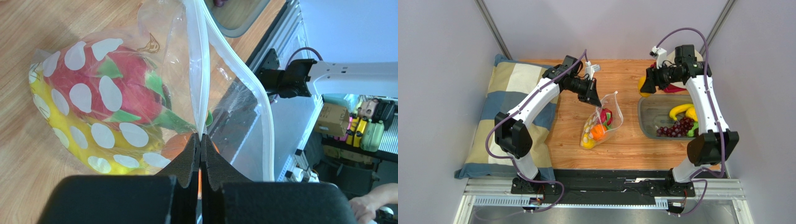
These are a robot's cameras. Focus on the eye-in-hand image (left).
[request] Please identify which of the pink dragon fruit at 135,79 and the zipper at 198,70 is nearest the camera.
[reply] The zipper.
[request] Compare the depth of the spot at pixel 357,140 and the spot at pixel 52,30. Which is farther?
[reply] The spot at pixel 357,140.
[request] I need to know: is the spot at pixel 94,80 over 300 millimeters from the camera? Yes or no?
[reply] No.
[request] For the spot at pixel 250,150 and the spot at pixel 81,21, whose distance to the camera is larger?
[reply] The spot at pixel 250,150.
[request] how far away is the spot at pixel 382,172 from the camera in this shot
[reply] 3345 millimeters.
